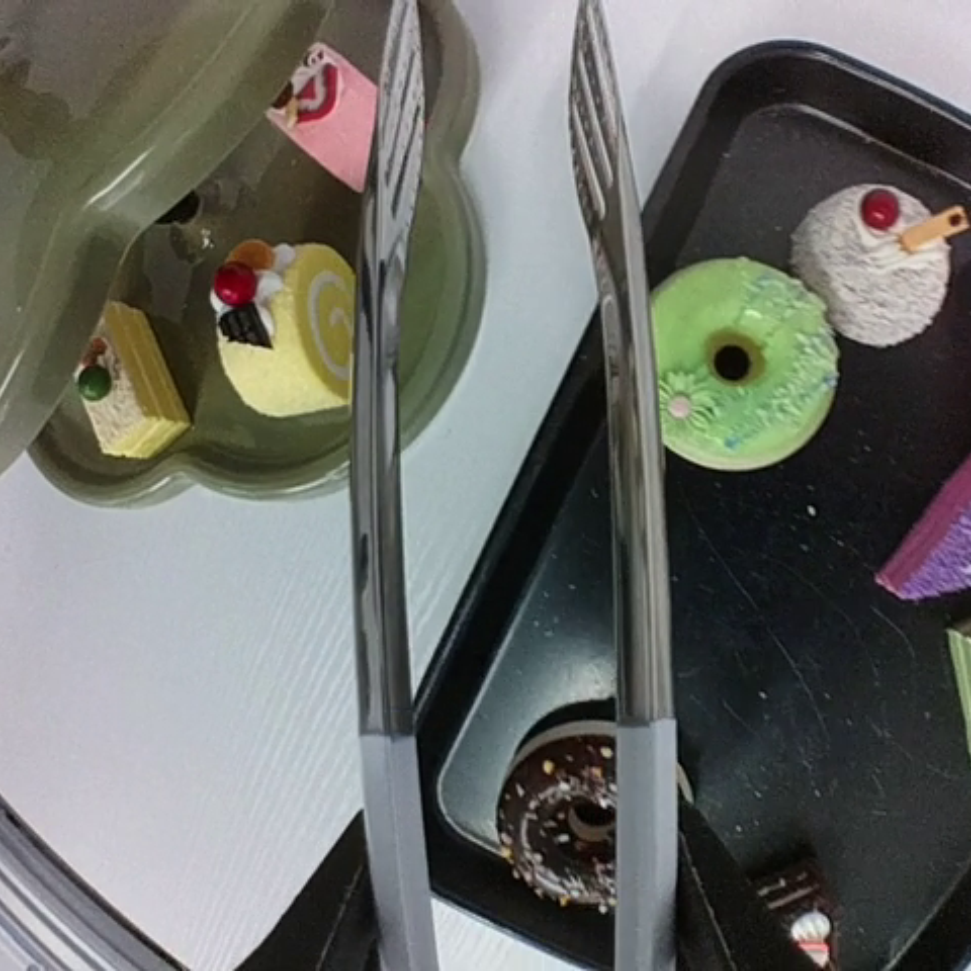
Camera view: the green cake at pixel (745, 348) left or right of the gripper? Return JSON.
Answer: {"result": "right"}
Would the hand remain short of the green cake at pixel (745, 348) following a 4 inches forward move along its axis? Return JSON.
Answer: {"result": true}
